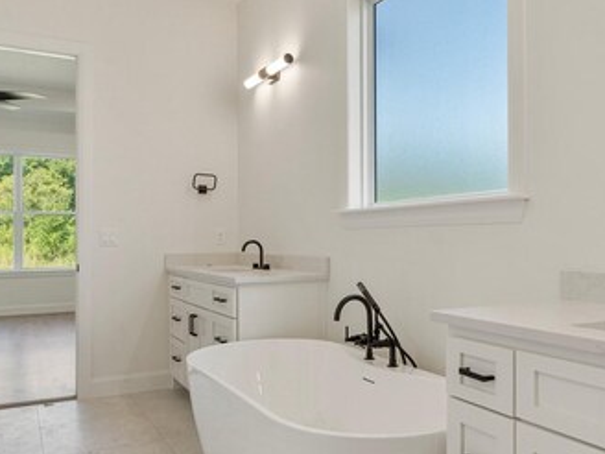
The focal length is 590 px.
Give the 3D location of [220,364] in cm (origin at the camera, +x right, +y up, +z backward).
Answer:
(-36, -62, -271)

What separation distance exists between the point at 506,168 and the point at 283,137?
189cm

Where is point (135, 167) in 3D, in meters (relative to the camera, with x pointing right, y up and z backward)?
(-1.12, 0.40, -4.19)

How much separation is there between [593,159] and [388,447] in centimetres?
101

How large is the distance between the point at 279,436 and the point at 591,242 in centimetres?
107

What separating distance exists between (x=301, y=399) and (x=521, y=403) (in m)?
1.66

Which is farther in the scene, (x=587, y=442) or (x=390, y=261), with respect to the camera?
(x=390, y=261)

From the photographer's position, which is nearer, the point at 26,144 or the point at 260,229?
the point at 260,229

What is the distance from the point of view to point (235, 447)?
201 centimetres

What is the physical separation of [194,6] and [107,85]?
87 centimetres

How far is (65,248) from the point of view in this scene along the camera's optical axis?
8.77 m

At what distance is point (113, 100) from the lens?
4148mm

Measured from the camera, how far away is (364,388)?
242 cm

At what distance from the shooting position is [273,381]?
2822mm

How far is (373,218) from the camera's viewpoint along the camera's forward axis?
2777 mm

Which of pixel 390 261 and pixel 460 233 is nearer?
pixel 460 233

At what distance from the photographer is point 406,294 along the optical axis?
100 inches

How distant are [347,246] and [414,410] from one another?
1076 mm

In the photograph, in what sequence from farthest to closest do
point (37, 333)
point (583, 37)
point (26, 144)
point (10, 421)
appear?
point (26, 144) > point (37, 333) > point (10, 421) > point (583, 37)

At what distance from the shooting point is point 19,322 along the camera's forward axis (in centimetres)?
795

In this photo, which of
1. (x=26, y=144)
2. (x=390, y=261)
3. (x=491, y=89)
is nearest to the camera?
(x=491, y=89)

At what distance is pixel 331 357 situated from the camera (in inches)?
106

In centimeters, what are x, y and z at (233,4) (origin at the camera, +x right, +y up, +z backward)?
(-50, 164, -452)
